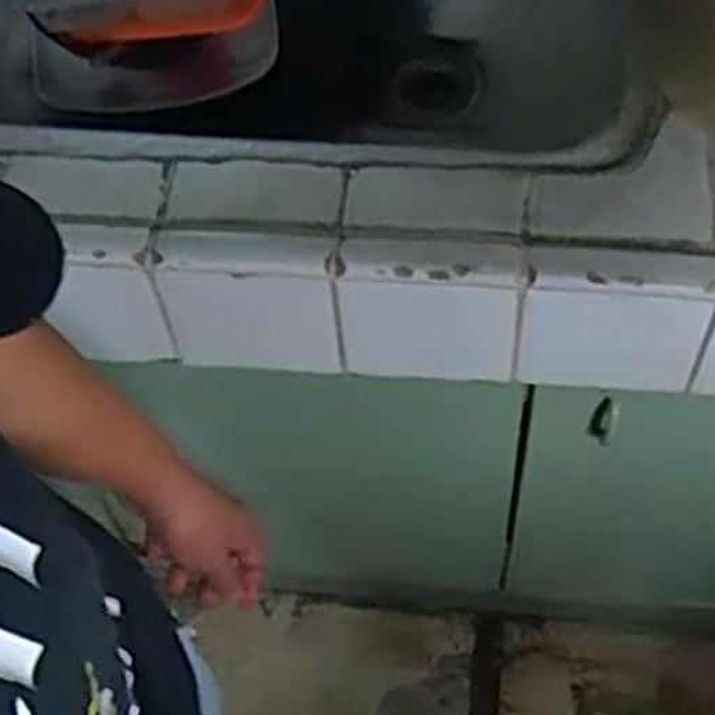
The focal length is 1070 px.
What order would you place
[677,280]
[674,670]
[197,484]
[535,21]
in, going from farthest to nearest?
[674,670] > [535,21] > [197,484] > [677,280]

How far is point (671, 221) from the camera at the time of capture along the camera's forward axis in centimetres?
60.4

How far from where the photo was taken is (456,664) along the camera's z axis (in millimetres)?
1277

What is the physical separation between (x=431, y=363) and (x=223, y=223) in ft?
0.52

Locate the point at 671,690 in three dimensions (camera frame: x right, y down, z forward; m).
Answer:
(0.359, 0.381, 1.242)

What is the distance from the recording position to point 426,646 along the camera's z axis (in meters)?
1.28

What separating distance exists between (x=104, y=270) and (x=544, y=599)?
2.621 feet

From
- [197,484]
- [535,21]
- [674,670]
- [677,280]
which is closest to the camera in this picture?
[677,280]

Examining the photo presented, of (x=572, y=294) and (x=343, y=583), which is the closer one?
(x=572, y=294)

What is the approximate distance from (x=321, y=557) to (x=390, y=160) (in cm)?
69.9

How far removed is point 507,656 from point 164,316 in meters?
0.77

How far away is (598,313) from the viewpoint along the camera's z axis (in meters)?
0.62

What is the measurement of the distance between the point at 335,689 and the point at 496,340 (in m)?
0.76

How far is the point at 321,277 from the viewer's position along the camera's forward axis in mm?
625

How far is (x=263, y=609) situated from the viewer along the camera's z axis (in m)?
1.31

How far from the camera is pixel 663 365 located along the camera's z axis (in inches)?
25.69

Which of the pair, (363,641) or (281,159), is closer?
(281,159)

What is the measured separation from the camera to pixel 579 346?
0.65 m

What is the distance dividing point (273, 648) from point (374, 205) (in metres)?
0.79

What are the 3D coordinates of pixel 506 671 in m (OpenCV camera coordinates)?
(0.174, 0.368, 1.271)

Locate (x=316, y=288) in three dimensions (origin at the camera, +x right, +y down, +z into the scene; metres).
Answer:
(-0.025, -0.041, 0.634)

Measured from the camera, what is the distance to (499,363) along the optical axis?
0.67 metres

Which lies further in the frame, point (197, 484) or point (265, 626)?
point (265, 626)
